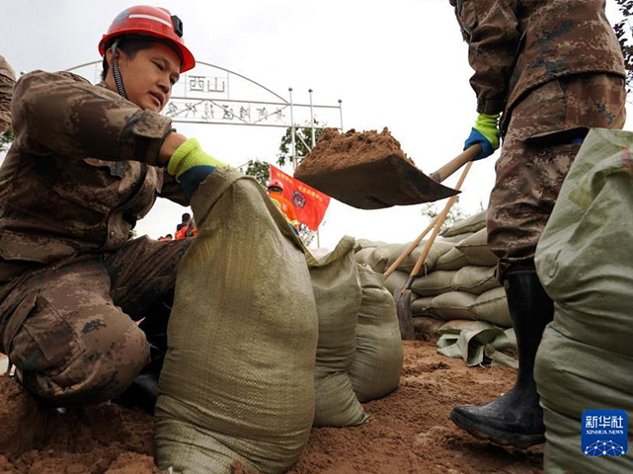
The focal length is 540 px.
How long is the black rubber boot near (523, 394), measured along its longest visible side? Roughly 0.43m
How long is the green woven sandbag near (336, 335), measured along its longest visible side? Roughly 0.51m
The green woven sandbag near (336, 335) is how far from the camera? Roughly 1.53m
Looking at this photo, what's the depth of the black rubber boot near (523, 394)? Roughly 1.32m
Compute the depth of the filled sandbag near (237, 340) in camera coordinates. Roughly 1.15m
